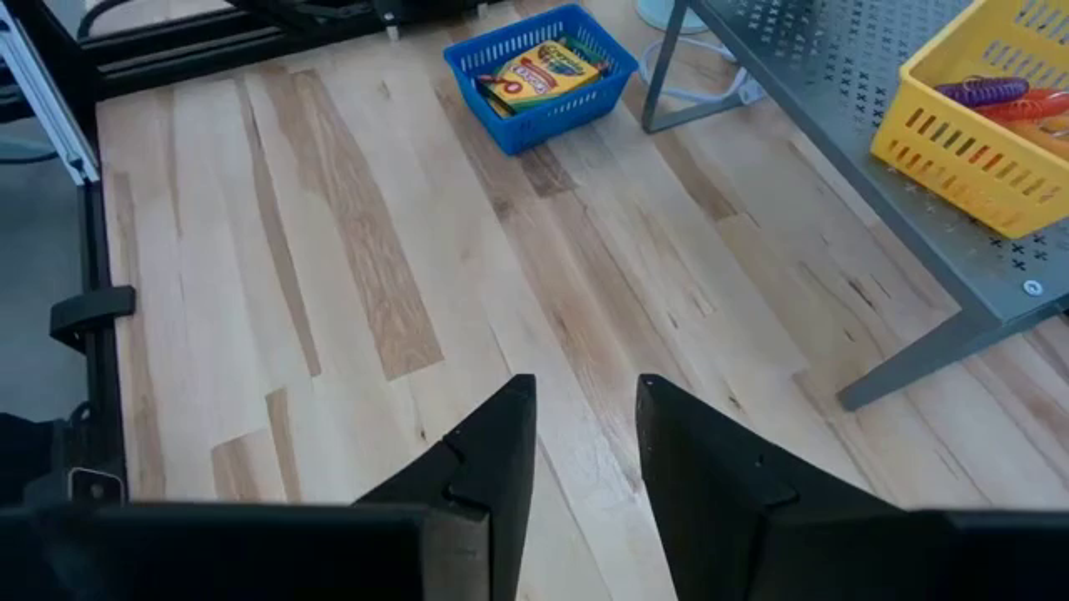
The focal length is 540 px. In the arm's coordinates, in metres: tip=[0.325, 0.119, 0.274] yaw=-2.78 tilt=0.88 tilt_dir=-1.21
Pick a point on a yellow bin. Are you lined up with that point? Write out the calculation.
Yellow bin: at (999, 176)
Spot straight below the gripper: (551, 548)
Offset right in the picture ≈ 0.222 m
Offset up in the picture ≈ 0.151 m
Picture right, in the arm's axes = (cos(yaw), sin(yaw)) = (cos(-2.78), sin(-2.78)) = (-0.935, -0.354)
Picture up, in the arm's axes = (-sin(yaw), cos(yaw)) = (0.354, -0.935)
Move = offset right × picture right + offset up × picture up = 0.222 × (-0.935, -0.354) + 0.151 × (0.354, -0.935) = (-0.154, -0.220) m
Goal = tip + move = (0.325, 0.119) + (-0.154, -0.220) = (0.171, -0.101) m
Length of the move = √((-0.154)² + (-0.220)²) = 0.269 m
Lined up (within 0.02 m)? 0.269 ≥ 0.02, so no
